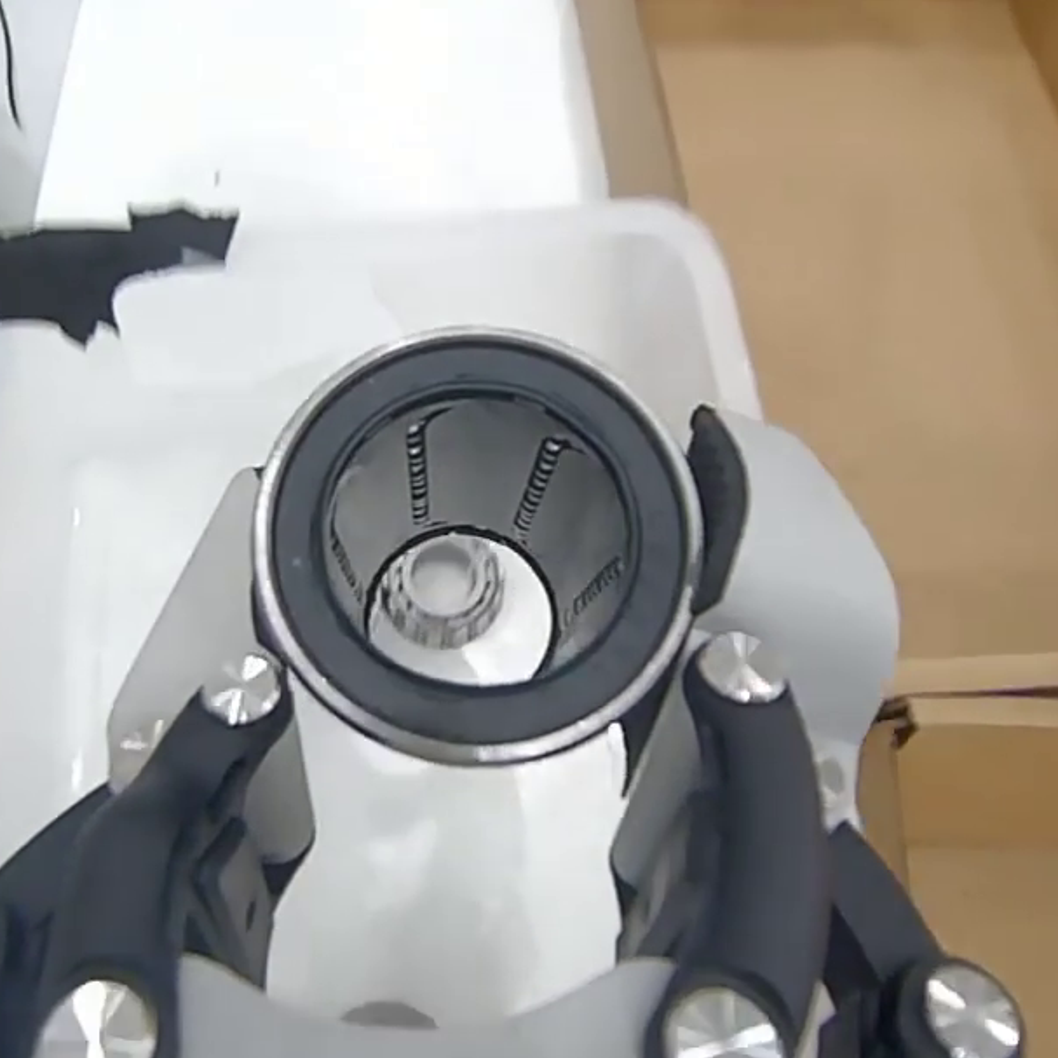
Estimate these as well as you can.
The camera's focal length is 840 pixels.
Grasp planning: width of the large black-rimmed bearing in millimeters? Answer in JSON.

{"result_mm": 50}

